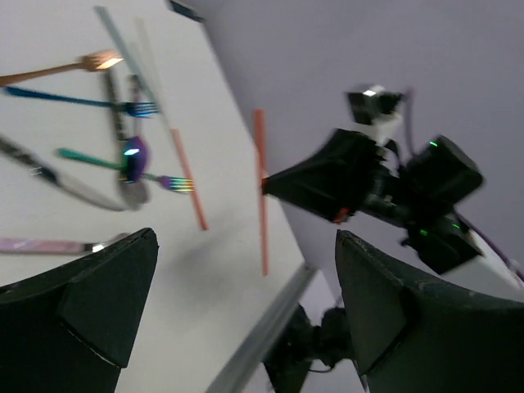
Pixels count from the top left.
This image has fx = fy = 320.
Is the green-handled utensil to your left, gripper-wise? -> Yes.
What's the along-axis gap between the gripper tips and the green-handled utensil? -> 27.6 centimetres.
